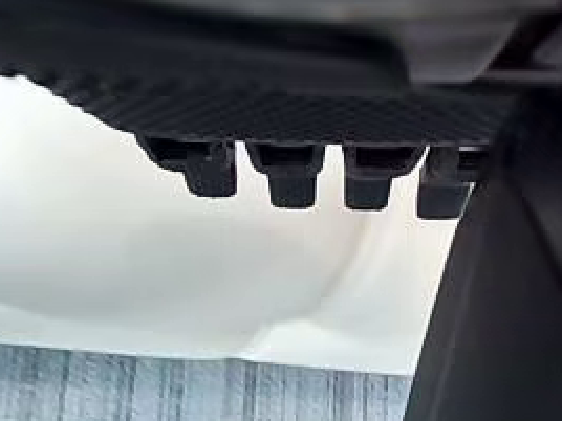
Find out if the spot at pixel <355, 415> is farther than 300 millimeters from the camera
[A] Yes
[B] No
A

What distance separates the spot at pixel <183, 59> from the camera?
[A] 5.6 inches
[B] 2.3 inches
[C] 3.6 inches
B

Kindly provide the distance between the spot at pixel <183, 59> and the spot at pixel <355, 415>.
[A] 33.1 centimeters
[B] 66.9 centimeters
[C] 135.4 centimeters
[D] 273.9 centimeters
B

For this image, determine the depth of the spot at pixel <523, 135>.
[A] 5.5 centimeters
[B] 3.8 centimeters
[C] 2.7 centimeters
A

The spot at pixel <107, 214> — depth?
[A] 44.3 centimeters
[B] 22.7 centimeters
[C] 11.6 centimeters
B

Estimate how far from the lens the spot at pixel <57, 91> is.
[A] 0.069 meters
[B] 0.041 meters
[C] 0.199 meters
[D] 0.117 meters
A

